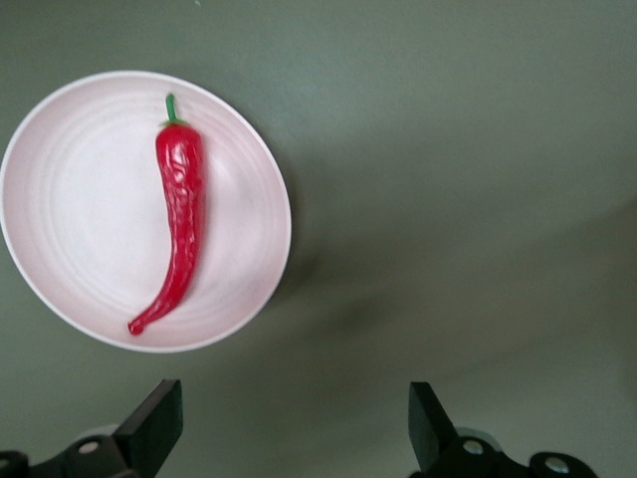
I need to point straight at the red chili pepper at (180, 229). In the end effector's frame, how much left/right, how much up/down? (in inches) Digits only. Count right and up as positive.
[-3.4, 2.5]
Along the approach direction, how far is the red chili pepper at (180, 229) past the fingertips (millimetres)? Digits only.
108
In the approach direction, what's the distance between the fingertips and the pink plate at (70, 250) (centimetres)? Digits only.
12.7
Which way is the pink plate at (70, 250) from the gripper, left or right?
left
